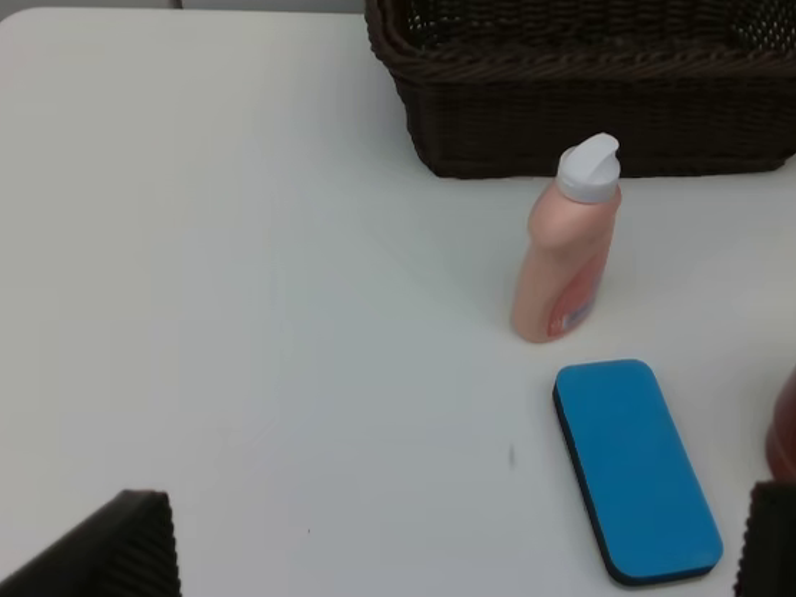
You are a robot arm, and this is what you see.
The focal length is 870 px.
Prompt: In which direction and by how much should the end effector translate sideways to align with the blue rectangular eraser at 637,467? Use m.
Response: Right: 0.095 metres.

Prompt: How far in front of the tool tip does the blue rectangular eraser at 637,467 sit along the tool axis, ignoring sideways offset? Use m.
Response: About 0.249 metres.

